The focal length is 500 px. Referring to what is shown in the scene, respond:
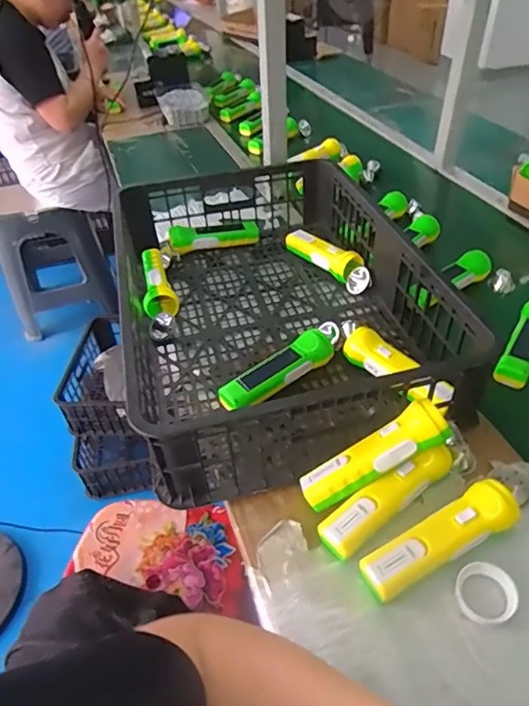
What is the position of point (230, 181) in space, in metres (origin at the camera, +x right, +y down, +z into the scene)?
(-0.056, -0.287, 0.846)

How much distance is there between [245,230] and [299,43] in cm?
107.1

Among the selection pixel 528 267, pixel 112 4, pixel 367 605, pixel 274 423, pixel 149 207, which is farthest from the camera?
pixel 112 4

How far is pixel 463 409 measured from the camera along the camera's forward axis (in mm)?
557

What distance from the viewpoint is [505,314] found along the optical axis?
797 mm

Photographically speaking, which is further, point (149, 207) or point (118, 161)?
point (118, 161)

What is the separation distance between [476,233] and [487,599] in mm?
805

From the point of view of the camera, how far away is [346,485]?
19.73 inches

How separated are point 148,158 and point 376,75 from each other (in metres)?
0.97

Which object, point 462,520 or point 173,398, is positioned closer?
point 462,520

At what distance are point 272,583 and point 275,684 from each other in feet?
0.52

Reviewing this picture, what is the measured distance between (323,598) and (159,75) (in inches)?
51.91

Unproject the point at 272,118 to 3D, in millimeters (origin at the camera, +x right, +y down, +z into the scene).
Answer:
(15, -410, 884)

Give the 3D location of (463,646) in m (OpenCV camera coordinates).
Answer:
(0.172, 0.253, 0.417)

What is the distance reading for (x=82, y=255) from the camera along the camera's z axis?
1.54 m

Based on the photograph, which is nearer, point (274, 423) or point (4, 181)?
point (274, 423)

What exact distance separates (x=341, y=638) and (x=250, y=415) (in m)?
0.21

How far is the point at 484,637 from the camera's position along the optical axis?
42.0 centimetres

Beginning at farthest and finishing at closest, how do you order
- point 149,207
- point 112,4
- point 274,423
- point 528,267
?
point 112,4
point 528,267
point 149,207
point 274,423

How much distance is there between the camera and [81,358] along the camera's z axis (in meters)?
1.34

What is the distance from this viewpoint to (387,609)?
0.44 m

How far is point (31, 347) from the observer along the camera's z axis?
1.67m

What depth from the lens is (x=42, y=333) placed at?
1638 millimetres
